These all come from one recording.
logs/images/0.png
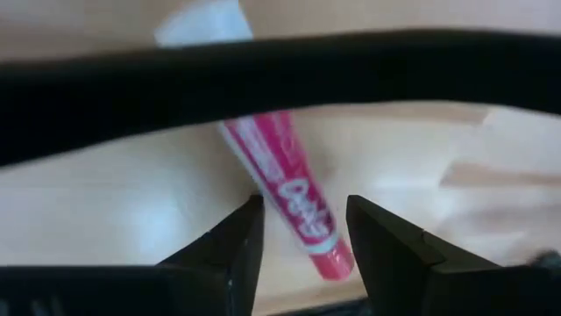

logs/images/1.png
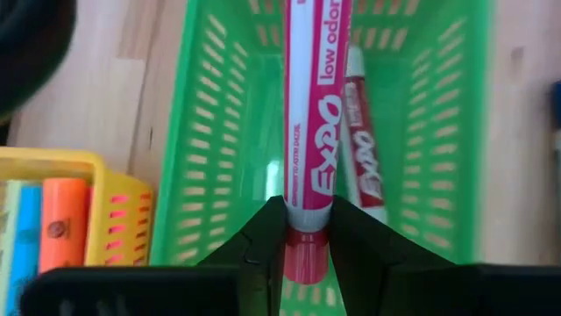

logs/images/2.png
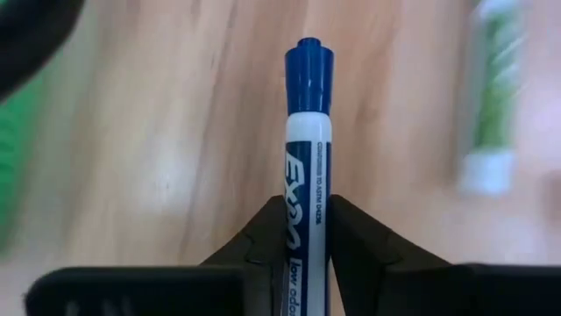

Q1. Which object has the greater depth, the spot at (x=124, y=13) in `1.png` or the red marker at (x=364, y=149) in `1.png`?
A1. It's the spot at (x=124, y=13) in `1.png`.

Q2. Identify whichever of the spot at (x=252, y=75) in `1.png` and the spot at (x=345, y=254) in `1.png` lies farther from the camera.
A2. the spot at (x=252, y=75) in `1.png`

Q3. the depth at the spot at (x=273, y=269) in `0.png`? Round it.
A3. Approximately 6 inches.

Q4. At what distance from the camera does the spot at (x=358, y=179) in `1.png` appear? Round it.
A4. Its depth is about 5 inches.

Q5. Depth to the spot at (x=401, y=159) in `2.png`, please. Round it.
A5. It's roughly 5 inches from the lens.

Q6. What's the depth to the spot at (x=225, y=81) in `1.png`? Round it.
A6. The spot at (x=225, y=81) in `1.png` sits about 6 inches away.

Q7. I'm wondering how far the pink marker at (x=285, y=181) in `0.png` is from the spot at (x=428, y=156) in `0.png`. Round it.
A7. Somewhere around 3 inches.

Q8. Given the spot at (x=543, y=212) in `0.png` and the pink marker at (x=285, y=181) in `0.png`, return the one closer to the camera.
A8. Pretty sure it's the pink marker at (x=285, y=181) in `0.png`.

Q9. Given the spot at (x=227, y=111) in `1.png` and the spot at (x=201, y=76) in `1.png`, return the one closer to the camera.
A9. The spot at (x=201, y=76) in `1.png`, by the look of it.

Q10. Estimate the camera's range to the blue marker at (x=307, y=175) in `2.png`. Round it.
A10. Somewhere near 3 inches.

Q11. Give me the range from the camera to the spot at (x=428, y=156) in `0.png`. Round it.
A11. 5 inches, roughly.

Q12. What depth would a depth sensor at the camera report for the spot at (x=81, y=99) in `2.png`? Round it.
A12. About 5 inches.

